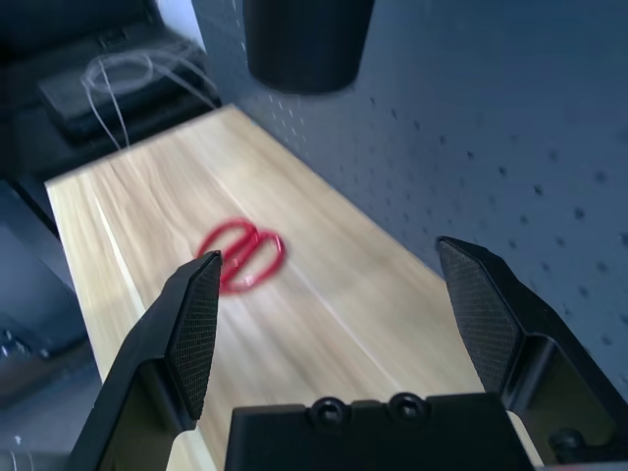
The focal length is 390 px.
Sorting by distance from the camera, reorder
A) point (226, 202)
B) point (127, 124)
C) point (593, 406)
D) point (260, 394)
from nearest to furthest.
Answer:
1. point (593, 406)
2. point (260, 394)
3. point (226, 202)
4. point (127, 124)

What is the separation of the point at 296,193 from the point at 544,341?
0.373 m

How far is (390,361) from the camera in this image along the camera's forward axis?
302 millimetres

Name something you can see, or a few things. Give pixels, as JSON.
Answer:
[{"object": "black cup", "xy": [306, 40]}]

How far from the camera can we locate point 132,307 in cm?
35.8

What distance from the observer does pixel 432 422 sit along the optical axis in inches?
2.42

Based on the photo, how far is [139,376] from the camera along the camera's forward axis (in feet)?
0.253

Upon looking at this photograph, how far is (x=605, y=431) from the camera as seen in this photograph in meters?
0.064

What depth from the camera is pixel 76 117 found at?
2.383ft

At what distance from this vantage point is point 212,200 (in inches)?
17.47

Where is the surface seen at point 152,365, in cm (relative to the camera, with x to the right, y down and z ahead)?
(-3.2, 2.7, 7.9)

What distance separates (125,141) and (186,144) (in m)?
0.317

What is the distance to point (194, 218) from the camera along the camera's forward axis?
0.428 meters

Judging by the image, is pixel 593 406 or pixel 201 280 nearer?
pixel 593 406

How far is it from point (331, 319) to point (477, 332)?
0.773 ft

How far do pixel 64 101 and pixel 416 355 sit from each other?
0.819 m

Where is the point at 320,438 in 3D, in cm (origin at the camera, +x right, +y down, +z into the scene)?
(0.2, 3.2, 6.0)

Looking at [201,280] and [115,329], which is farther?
[115,329]
